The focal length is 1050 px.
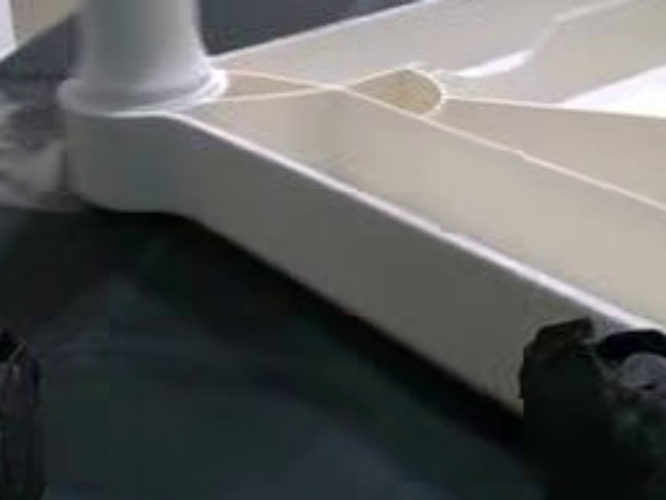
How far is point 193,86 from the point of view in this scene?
1.057 ft

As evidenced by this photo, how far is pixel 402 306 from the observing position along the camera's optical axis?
0.250 m

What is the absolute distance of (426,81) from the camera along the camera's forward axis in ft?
1.084

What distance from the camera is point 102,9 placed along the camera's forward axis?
1.014 ft

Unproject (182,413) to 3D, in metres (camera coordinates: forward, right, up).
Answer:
(0.235, -0.035, -0.037)

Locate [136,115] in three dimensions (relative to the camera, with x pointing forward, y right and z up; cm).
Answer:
(31.0, -5.9, 4.0)

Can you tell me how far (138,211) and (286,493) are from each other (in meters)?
0.137

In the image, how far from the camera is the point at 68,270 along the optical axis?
11.62 inches

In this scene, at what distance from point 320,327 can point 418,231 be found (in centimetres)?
4.1

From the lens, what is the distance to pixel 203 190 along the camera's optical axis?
0.304 metres

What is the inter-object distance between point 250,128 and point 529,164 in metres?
0.091

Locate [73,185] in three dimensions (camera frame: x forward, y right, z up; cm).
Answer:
(33.3, -8.4, 2.1)

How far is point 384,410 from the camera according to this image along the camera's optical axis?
23.6cm

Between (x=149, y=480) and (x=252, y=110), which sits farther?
(x=252, y=110)

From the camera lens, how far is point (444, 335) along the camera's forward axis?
24.2 centimetres

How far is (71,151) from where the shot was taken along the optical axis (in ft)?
1.067

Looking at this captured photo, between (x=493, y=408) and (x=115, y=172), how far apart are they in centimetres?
14.3

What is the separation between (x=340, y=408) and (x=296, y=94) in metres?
0.121

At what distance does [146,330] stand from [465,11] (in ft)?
0.708

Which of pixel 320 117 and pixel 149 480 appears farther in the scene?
pixel 320 117

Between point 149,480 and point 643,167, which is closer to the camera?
point 149,480
